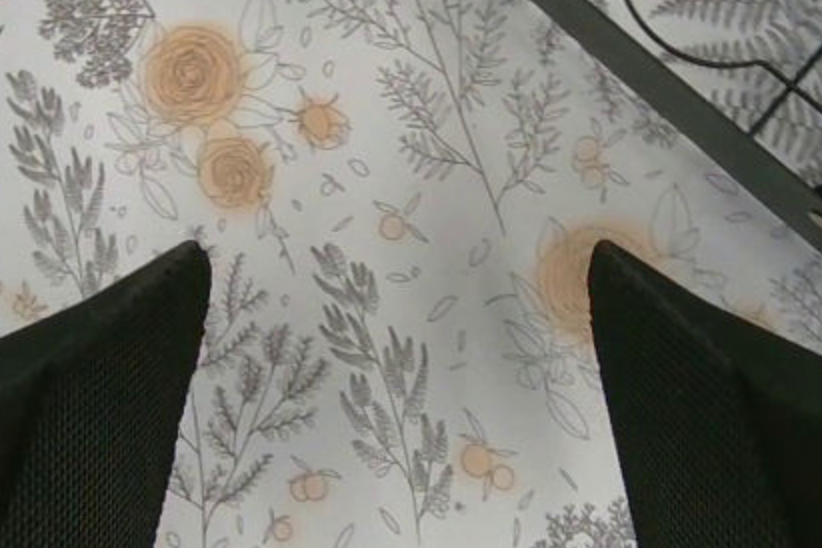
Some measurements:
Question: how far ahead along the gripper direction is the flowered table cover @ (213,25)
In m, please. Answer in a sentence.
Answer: The remaining forward travel before the fingers are even with the flowered table cover @ (213,25) is 0.16 m.

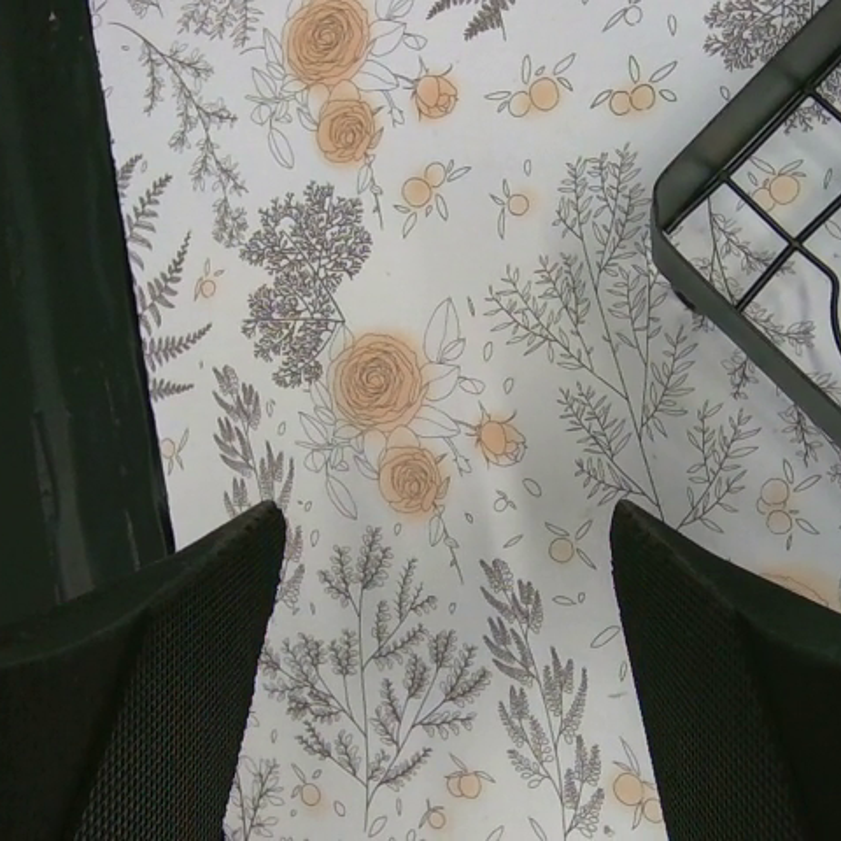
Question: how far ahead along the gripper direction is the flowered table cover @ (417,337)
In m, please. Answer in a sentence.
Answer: The remaining forward travel before the fingers are even with the flowered table cover @ (417,337) is 0.12 m.

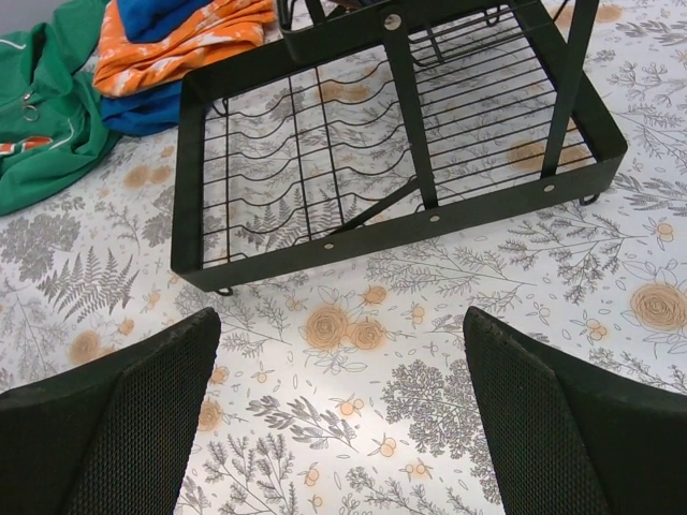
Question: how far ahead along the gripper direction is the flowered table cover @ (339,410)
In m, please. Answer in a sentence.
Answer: The remaining forward travel before the fingers are even with the flowered table cover @ (339,410) is 0.06 m.

